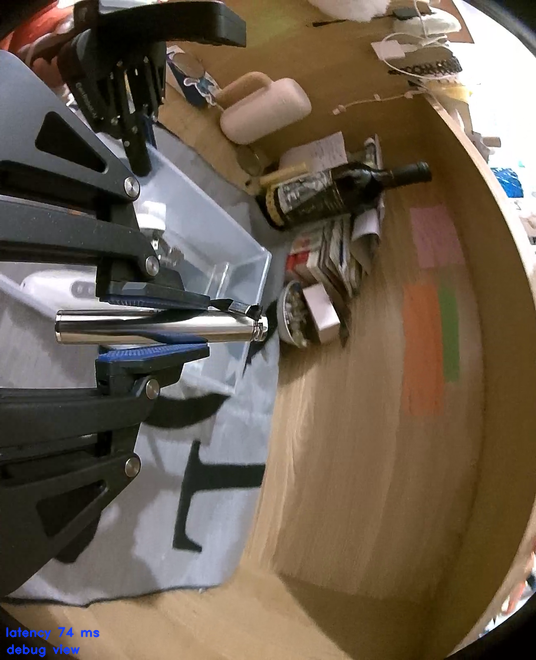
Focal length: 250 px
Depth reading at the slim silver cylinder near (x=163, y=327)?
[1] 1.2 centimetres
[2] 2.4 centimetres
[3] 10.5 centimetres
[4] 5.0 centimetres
[3] 10.5 centimetres
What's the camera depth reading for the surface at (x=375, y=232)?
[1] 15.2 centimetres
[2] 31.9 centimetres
[2] 31.9 centimetres
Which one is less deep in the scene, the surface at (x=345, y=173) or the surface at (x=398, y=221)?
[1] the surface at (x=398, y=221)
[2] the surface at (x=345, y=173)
[2] the surface at (x=345, y=173)
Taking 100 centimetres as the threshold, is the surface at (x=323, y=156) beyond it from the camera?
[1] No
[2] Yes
[1] No
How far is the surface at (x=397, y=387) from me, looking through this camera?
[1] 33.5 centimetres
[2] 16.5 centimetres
[1] 33.5 centimetres
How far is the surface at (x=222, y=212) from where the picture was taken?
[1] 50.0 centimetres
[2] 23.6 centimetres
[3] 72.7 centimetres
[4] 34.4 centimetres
[2] 23.6 centimetres
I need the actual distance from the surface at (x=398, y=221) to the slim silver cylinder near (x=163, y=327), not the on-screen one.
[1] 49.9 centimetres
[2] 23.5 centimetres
[1] 49.9 centimetres
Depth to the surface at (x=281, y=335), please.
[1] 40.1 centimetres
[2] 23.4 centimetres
[1] 40.1 centimetres
